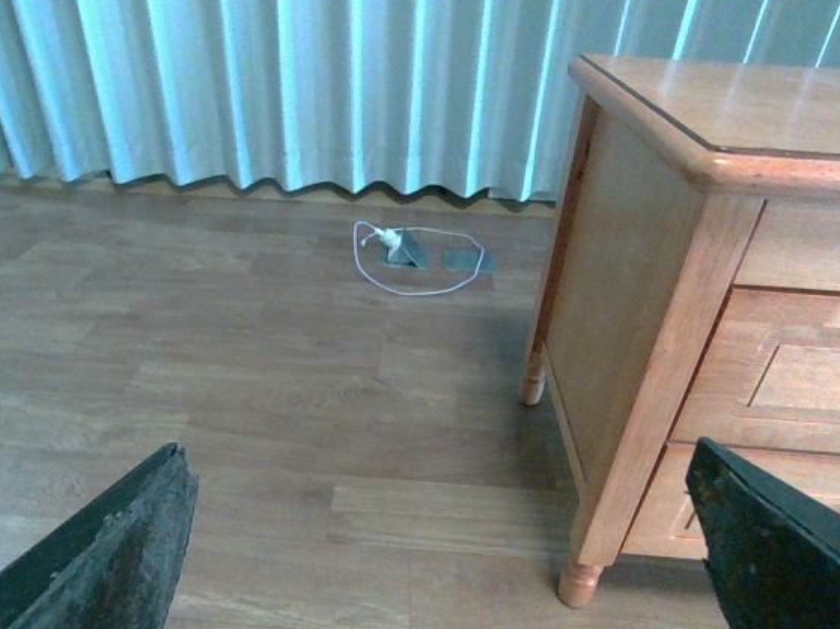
- In which direction and by how much should the end effector translate sideways to align with the wide light-brown wooden drawer at <804, 241>? Use a full sentence.
- Lining my fingers up with the wide light-brown wooden drawer at <804, 241> takes a sideways move of 27.9 centimeters to the right.
- In the direction the fingers point, how far is the wide light-brown wooden drawer at <804, 241> ahead of the jaws? Use a full sentence.
- The remaining forward travel before the fingers are even with the wide light-brown wooden drawer at <804, 241> is 30.2 centimeters.
